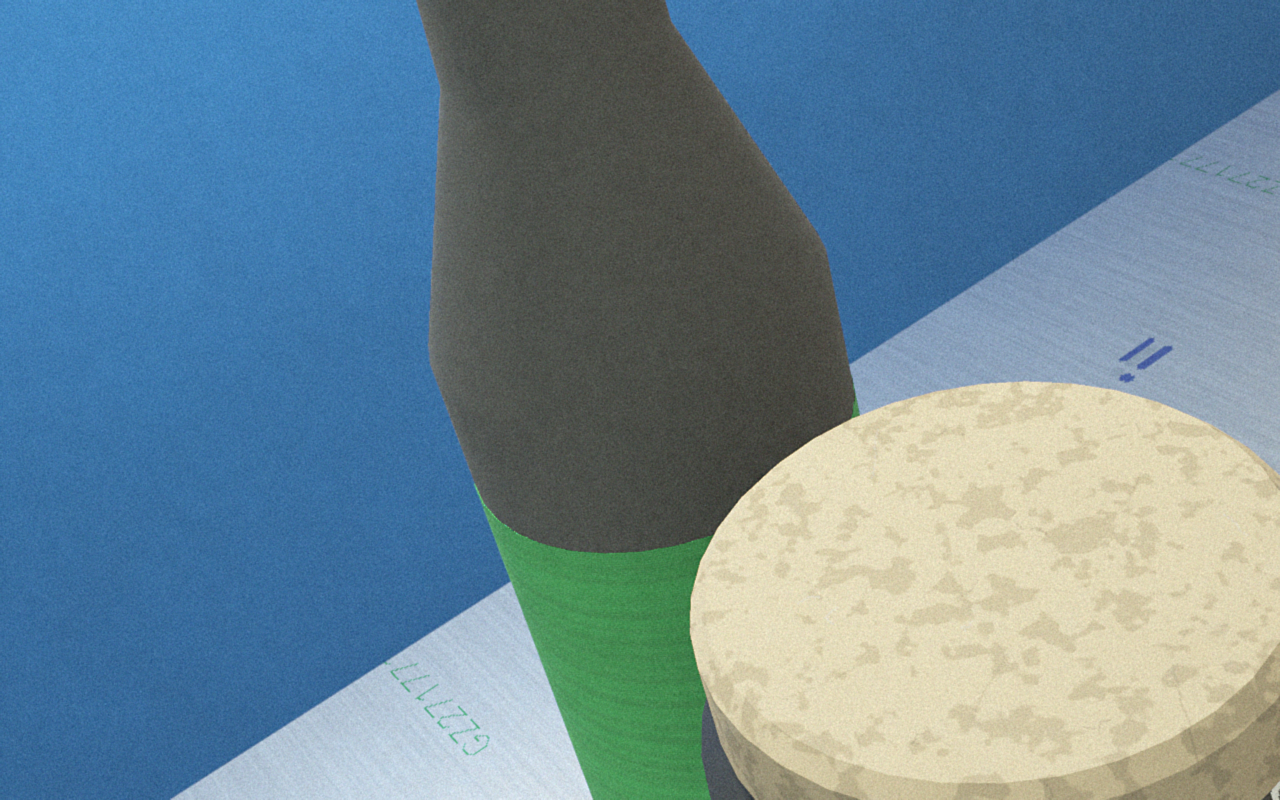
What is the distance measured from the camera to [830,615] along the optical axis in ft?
0.55

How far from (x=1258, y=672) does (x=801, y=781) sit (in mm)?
42

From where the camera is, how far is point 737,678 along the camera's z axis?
0.17m

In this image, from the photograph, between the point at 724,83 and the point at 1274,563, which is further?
the point at 724,83

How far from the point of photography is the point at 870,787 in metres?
0.15

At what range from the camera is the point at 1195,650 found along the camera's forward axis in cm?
15.4

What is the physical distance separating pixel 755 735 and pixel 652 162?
84mm

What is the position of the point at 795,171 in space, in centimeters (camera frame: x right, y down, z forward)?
(5.6, -8.3, 61.3)

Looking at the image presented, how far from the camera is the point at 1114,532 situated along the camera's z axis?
169 mm

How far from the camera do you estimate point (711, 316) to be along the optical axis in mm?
222

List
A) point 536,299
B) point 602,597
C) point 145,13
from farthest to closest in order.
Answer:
point 145,13, point 602,597, point 536,299

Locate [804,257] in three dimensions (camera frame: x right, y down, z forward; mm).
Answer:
(23, -20, 234)

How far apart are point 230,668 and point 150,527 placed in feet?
0.21

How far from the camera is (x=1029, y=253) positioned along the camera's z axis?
0.48 meters

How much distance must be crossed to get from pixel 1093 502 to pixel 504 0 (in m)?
0.09

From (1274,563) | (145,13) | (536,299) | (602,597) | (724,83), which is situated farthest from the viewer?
(724,83)

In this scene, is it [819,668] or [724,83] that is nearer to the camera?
[819,668]

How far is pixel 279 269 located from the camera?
20.08 inches

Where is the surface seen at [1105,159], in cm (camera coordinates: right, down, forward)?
(19.5, -10.1, 70.9)

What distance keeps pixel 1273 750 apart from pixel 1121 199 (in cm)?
36.3

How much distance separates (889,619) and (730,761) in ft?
0.07

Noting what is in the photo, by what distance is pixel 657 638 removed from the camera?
0.807 ft
